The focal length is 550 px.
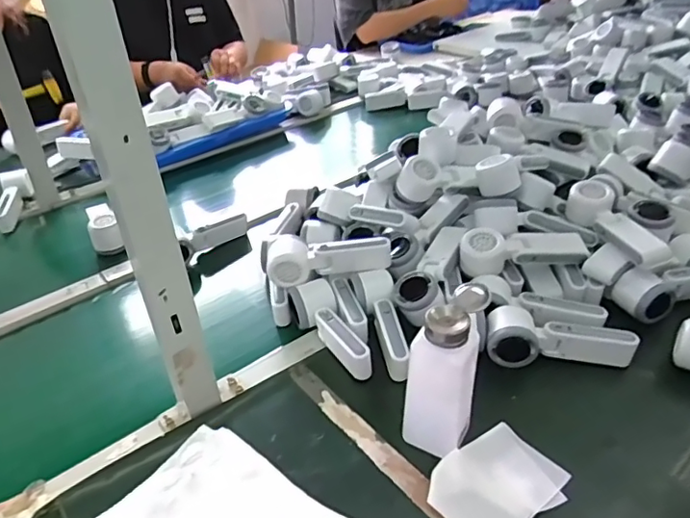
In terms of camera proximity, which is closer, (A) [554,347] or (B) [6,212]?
(A) [554,347]

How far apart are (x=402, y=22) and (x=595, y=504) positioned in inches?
65.96

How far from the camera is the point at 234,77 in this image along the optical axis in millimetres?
1605

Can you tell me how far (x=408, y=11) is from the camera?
184.4 cm

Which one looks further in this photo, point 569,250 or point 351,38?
point 351,38

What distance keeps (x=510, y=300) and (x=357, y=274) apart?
0.199 metres

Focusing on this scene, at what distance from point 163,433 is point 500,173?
0.573m

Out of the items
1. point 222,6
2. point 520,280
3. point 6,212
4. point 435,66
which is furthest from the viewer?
point 222,6

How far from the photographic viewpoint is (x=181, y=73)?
155.1cm

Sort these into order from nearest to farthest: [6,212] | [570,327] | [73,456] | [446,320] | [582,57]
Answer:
[446,320] → [73,456] → [570,327] → [6,212] → [582,57]

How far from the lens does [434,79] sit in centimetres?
147.0

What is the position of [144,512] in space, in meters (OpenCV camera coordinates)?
(-0.168, 0.212, 0.457)

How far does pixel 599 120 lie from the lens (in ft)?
3.227

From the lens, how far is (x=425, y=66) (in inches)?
60.43

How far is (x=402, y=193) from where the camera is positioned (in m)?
0.844

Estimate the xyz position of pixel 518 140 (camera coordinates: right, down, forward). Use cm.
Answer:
(28.4, -19.5, 91.9)

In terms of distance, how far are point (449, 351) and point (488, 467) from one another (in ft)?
0.451

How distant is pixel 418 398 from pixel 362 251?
0.817 feet

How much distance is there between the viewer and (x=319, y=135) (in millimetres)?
1419

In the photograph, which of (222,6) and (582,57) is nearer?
(582,57)

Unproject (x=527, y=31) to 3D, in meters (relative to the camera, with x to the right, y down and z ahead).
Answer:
(0.565, -0.706, 1.736)

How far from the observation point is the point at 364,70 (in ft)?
5.051

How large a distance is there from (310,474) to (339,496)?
0.037m
